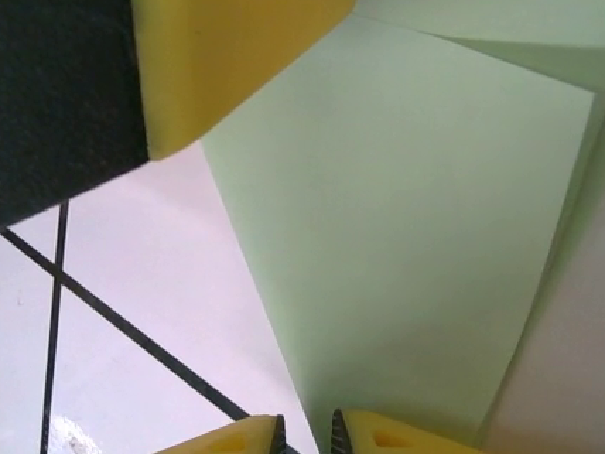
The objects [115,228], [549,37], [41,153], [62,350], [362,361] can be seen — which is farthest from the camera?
[62,350]

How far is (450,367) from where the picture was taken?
8.4 centimetres

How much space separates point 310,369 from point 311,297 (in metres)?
0.014

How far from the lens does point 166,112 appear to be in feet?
0.172

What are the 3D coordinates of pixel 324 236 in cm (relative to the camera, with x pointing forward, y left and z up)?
(9.3, -0.4, -0.2)

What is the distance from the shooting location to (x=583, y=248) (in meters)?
0.073

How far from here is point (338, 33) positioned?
0.293 ft

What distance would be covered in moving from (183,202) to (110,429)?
7.2 cm

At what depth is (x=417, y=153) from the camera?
8.3cm

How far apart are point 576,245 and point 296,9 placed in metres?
0.047

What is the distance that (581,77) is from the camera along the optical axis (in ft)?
0.230

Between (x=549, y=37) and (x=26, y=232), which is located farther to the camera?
(x=26, y=232)

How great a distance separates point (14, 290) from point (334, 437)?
123mm

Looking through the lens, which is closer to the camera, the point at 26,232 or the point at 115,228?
the point at 115,228

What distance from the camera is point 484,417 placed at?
3.31 inches

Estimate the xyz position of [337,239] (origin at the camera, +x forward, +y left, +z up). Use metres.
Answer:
(0.092, -0.006, -0.002)

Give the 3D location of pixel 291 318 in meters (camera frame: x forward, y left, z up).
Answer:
(0.102, 0.002, -0.017)

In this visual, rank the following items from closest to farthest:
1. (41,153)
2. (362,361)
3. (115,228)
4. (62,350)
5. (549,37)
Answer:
(41,153) → (549,37) → (362,361) → (115,228) → (62,350)

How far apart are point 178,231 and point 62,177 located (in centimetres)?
6.8

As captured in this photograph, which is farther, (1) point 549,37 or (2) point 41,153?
(1) point 549,37

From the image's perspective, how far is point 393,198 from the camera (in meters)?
0.085

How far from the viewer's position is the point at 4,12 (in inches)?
1.74

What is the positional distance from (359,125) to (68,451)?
13.7 cm
